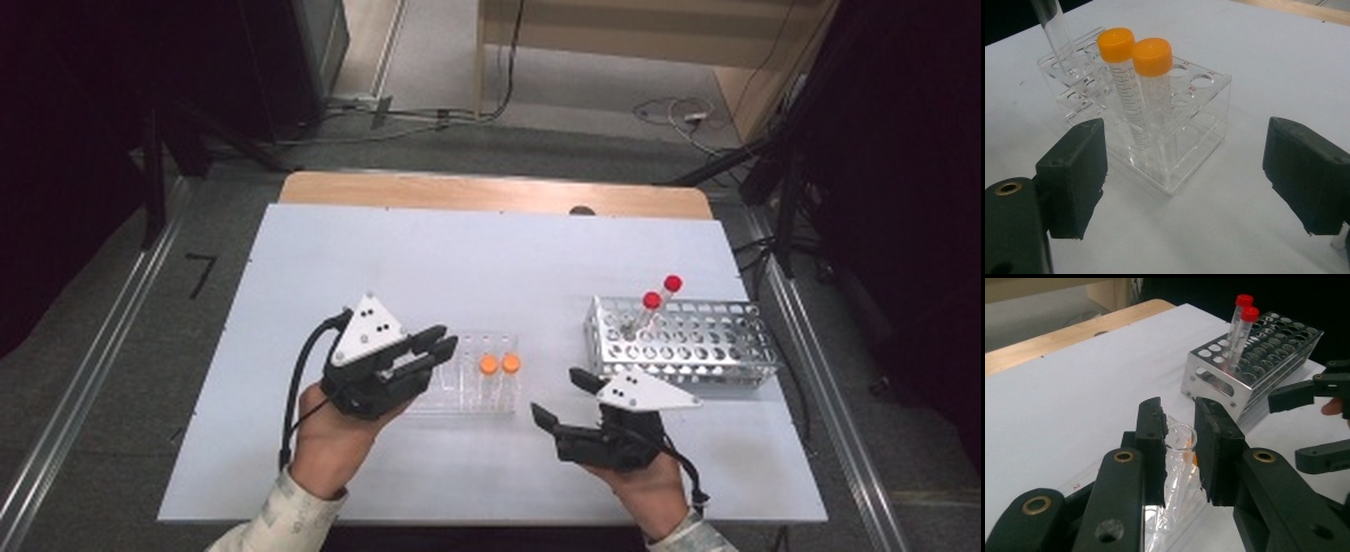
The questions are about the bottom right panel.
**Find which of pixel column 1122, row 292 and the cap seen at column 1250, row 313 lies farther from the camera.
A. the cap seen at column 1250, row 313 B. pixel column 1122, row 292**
B. pixel column 1122, row 292

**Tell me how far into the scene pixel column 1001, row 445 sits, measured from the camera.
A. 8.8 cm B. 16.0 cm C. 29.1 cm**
C. 29.1 cm

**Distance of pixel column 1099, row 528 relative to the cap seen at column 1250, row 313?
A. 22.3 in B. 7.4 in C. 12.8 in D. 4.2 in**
C. 12.8 in

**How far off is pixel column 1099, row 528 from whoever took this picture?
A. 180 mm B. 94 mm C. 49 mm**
C. 49 mm

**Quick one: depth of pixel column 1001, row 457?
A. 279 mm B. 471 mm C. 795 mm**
A. 279 mm

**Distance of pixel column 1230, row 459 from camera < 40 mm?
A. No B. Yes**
A. No

